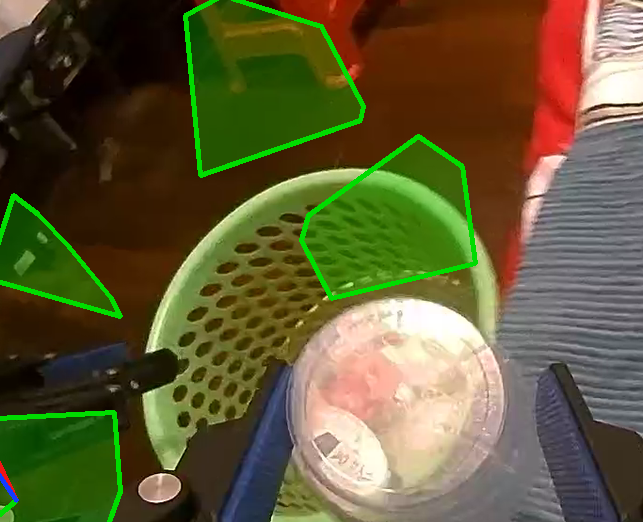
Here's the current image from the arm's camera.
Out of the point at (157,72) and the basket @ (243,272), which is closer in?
The basket @ (243,272) is closer to the camera.
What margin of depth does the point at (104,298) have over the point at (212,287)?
Around 687 mm deeper.
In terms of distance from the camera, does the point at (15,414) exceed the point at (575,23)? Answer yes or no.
no
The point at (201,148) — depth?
Somewhere near 1296 mm.
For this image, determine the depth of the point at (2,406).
That's 209 mm.
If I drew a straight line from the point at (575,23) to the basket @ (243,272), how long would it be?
Estimated: 328 mm.
